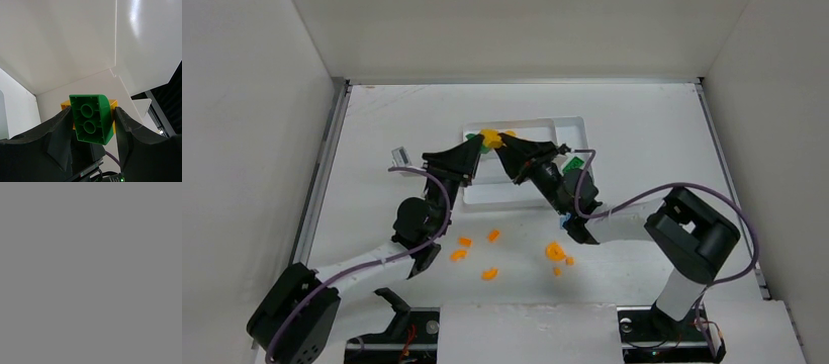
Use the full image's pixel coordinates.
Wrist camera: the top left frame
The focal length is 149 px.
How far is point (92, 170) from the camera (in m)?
0.21
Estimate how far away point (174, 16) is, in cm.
78.6
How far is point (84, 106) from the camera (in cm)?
13.3
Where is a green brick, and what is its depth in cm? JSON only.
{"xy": [90, 119], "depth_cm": 13.3}
